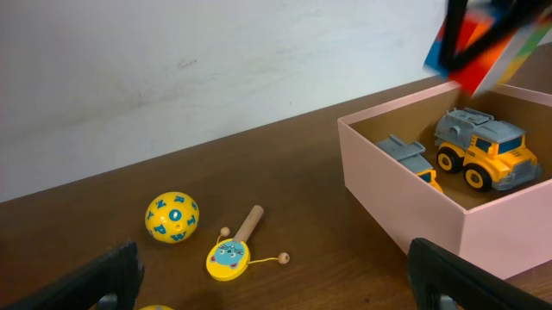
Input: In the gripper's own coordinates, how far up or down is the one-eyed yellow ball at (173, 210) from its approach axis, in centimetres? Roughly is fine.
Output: down by 13
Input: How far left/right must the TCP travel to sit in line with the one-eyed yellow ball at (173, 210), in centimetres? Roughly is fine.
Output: left by 12
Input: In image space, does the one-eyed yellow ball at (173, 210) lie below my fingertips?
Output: no
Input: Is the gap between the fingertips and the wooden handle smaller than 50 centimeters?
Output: yes
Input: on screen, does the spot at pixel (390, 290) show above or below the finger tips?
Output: below
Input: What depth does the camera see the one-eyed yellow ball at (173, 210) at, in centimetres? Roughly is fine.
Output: 33
